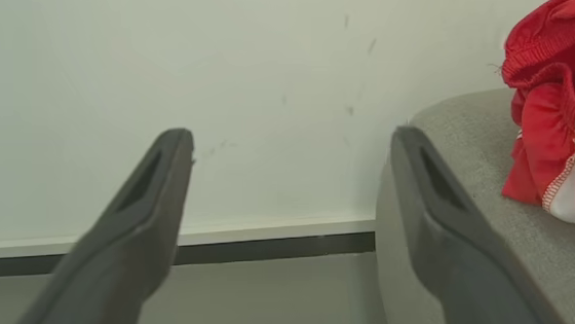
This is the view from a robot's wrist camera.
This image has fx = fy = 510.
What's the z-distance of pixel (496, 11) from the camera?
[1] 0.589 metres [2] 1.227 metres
[1] 0.589 metres
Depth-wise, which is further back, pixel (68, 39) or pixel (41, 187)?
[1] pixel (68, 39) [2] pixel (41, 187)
[2] pixel (41, 187)
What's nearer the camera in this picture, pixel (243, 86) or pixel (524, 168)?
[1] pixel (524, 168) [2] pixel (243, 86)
[1] pixel (524, 168)
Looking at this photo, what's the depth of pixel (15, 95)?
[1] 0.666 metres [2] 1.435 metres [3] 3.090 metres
[1] 0.666 metres
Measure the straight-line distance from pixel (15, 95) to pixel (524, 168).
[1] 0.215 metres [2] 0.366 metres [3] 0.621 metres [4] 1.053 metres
[3] 0.621 metres
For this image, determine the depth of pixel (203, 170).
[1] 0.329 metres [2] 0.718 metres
[2] 0.718 metres
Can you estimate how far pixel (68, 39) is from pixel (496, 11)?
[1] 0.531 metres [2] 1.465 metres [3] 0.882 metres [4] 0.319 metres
[1] 0.531 metres
